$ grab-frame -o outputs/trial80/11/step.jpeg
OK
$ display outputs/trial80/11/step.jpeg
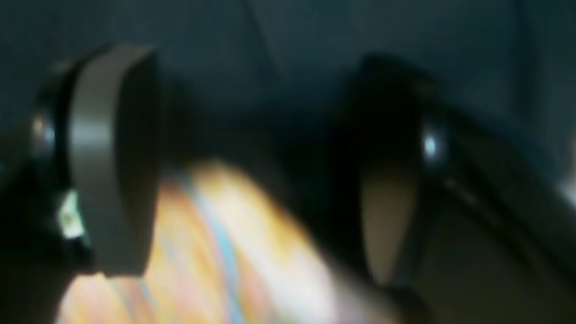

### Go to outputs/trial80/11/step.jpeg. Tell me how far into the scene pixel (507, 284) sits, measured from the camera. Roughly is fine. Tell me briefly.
Pixel (507, 284) has a depth from the camera of 75 mm.

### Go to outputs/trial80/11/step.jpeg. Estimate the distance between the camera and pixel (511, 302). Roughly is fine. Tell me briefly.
Along the camera's viewing axis, pixel (511, 302) is 74 mm out.

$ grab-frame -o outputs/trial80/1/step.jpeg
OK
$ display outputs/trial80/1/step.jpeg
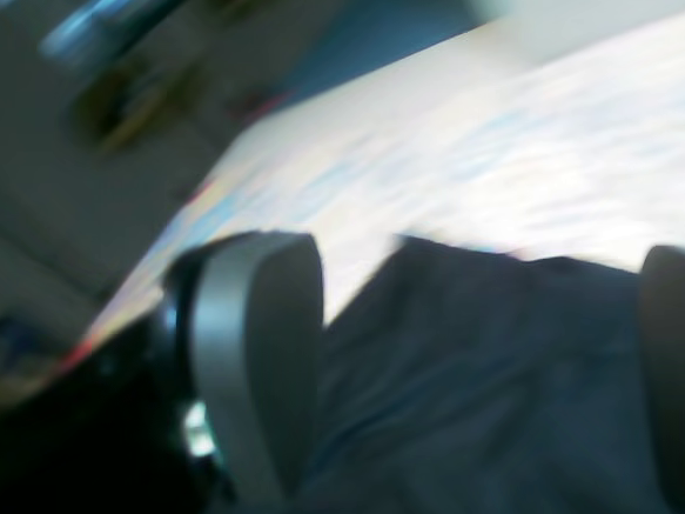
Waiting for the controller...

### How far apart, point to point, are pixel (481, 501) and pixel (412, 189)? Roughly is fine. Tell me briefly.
Going straight from pixel (481, 501) to pixel (412, 189) covers 336 mm.

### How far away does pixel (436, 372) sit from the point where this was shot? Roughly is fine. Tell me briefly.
The scene depth at pixel (436, 372) is 430 mm.

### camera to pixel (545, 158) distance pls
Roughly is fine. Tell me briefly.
Pixel (545, 158) sits 519 mm from the camera.

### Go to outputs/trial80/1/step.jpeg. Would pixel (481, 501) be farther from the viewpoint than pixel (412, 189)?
No

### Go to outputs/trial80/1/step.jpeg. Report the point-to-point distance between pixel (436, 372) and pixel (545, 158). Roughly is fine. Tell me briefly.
The distance from pixel (436, 372) to pixel (545, 158) is 211 mm.

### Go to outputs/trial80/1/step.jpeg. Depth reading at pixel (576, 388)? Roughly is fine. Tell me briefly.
Pixel (576, 388) is at a depth of 348 mm.

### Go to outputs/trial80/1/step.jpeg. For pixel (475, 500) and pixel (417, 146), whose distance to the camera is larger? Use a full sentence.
Between pixel (475, 500) and pixel (417, 146), the greater distance from the camera belongs to pixel (417, 146).

